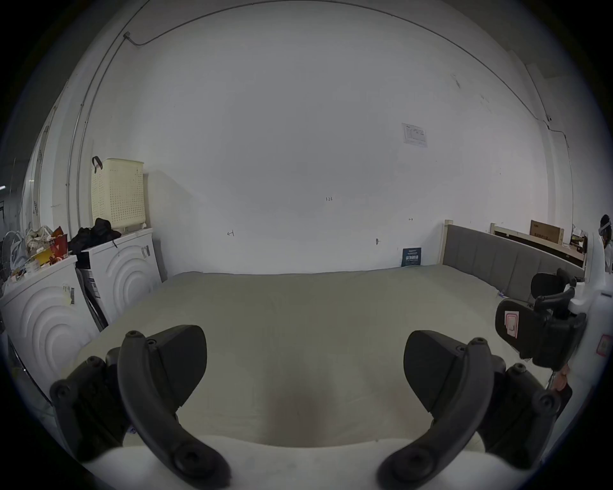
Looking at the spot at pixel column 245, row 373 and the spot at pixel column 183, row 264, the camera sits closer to the spot at pixel column 245, row 373.
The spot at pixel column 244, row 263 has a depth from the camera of 46.5 inches.
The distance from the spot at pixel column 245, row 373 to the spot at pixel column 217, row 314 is 13.9 inches.
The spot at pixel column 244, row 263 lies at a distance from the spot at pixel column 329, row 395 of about 39.1 inches.
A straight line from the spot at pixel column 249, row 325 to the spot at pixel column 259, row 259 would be 23.5 inches long.
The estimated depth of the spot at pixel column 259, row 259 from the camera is 46.4 inches.
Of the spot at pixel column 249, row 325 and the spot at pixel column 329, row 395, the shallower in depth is the spot at pixel column 329, row 395.
